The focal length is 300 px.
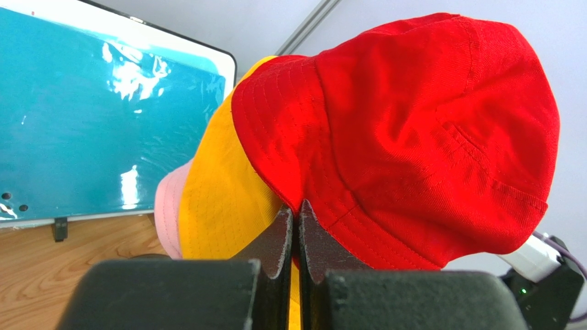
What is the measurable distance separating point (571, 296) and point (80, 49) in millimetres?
723

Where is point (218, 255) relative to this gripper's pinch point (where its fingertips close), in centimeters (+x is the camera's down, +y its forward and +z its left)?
(2.9, 1.5, 4.3)

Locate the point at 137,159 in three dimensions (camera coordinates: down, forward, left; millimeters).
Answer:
(-12, 442, 239)

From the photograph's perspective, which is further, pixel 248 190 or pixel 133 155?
pixel 133 155

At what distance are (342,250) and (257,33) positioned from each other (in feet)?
2.602

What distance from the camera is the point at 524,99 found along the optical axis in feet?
0.465

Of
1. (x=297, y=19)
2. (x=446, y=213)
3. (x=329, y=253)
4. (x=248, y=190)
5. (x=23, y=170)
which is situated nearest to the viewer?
(x=329, y=253)

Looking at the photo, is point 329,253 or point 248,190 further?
point 248,190

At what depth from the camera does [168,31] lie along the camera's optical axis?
481mm

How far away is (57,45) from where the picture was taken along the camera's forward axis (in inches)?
13.96

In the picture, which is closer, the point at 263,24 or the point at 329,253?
the point at 329,253

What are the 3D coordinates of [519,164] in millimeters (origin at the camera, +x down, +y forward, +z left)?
(-2, 142, -107)

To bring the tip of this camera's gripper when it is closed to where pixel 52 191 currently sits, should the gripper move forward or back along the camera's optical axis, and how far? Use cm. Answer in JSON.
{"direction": "forward", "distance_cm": 21.8}

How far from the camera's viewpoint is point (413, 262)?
13.6 cm

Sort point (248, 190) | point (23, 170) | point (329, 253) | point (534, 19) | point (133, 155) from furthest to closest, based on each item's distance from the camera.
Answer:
point (534, 19) > point (133, 155) > point (23, 170) > point (248, 190) > point (329, 253)

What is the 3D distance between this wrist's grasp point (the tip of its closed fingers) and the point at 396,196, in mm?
48

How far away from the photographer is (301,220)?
0.375 feet

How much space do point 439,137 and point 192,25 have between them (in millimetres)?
620

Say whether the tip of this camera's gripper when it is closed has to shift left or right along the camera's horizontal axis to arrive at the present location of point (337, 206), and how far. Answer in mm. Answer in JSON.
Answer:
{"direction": "right", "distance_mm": 19}

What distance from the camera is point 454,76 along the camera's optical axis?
0.134 meters

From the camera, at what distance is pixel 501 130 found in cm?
14.3

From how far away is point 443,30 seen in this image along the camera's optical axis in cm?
13.6

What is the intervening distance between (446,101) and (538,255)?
397 millimetres

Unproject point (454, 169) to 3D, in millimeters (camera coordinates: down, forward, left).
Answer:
(1, 137, -73)

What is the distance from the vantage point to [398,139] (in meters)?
0.133

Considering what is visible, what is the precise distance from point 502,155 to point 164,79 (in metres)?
0.460

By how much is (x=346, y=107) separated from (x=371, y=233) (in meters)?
0.060
